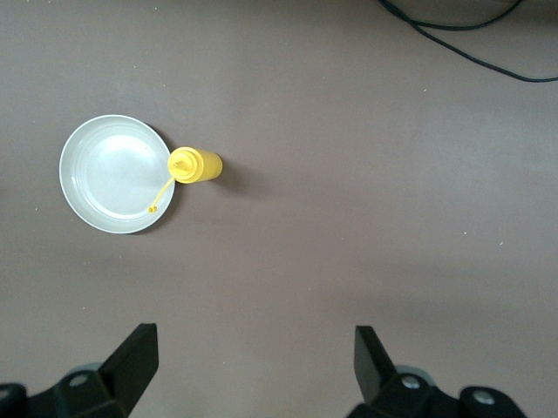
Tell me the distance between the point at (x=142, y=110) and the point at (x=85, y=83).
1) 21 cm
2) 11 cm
2
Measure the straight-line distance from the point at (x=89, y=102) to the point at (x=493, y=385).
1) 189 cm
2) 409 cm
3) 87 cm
3
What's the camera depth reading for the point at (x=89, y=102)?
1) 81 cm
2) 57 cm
2
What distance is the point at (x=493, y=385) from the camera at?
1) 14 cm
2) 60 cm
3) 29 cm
2
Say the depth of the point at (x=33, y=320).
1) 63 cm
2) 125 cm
1
